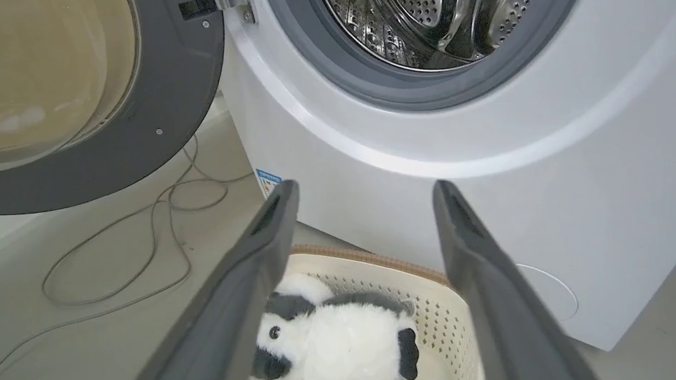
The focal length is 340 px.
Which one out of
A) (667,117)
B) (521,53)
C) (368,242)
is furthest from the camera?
(368,242)

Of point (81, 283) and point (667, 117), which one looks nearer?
point (667, 117)

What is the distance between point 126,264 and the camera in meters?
0.72

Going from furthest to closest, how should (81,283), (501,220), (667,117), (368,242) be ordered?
(81,283)
(368,242)
(501,220)
(667,117)

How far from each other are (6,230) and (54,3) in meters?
0.82

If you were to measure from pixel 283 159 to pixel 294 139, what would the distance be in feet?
0.21

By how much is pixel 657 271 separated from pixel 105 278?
2.855 feet

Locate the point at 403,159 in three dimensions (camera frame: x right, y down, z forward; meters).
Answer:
(0.084, -0.039, 0.428)

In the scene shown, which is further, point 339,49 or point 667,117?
point 339,49

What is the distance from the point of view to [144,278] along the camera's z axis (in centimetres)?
68.8

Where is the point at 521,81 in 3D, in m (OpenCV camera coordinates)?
(0.165, -0.098, 0.289)

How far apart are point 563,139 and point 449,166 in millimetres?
124

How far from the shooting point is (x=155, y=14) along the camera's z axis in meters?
0.38

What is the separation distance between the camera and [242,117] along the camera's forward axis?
0.56 m

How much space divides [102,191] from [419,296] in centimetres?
43.8

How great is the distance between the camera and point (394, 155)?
17.08 inches

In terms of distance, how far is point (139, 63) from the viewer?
0.40 m

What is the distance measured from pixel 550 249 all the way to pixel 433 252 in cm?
15.9

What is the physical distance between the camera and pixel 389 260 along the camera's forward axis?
0.42 meters

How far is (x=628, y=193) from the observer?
0.904 feet

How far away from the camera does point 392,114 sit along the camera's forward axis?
0.40 m

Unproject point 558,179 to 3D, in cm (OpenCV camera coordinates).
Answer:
(20.8, -1.0, 30.7)

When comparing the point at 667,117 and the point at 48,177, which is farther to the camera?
the point at 48,177
